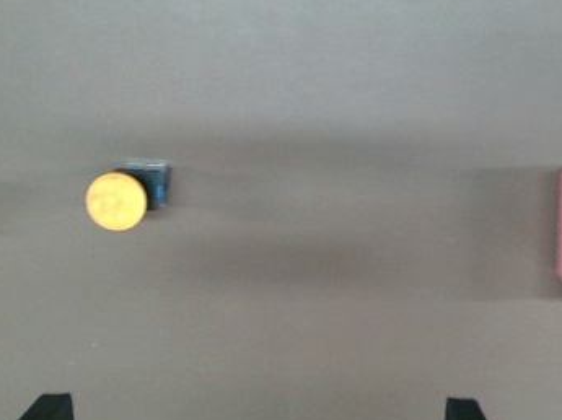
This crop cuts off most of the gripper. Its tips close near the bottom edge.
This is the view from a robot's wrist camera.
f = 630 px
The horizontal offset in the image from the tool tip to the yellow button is 113 mm to the left.
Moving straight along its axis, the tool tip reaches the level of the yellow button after 258 mm.
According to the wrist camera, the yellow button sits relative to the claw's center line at 22 mm up.
